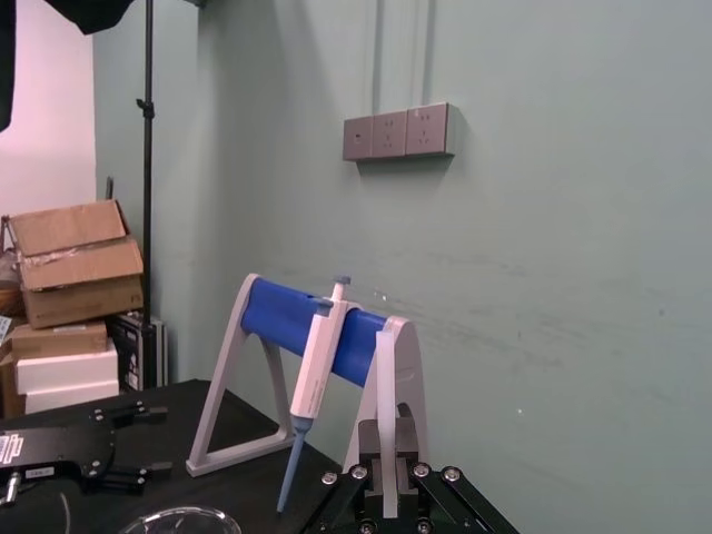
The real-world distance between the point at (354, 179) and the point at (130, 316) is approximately 1.3 meters.
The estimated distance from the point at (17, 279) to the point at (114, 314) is 0.5 meters.
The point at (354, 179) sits 1.0 meters from the camera.
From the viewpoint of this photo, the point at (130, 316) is 1.7 meters away.
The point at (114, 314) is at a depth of 1.8 meters.
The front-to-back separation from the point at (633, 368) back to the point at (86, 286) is 1.1 meters.
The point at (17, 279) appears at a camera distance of 1.8 meters.
